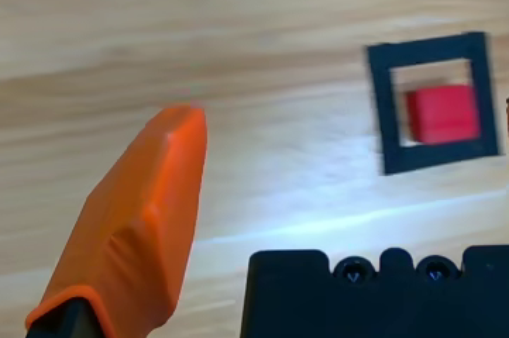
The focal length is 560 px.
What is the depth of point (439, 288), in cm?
7.6
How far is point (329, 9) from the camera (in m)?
0.43
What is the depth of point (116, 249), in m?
0.09
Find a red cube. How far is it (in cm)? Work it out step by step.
Pixel: (443, 114)
Edges: (438, 86), (446, 142)
Size in pixels = sqrt((446 - 438)^2 + (142 - 86)^2) = 57 px
True size ≈ 4.2 cm
Depth = focal length * true size / size in pixels = 560 * 4.2 / 57 = 41.3 cm
